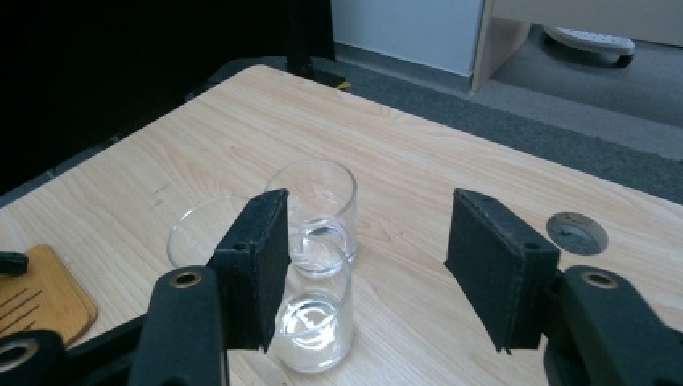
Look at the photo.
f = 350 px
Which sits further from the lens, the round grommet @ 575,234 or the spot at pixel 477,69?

the spot at pixel 477,69

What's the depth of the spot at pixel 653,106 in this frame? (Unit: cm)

approximately 129.7 cm

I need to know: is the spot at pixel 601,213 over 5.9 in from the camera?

yep

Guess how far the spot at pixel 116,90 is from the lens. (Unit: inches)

approximately 45.4 in

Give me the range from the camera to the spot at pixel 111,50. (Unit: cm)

approximately 109.9 cm

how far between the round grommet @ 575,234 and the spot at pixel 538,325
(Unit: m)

approximately 0.301 m

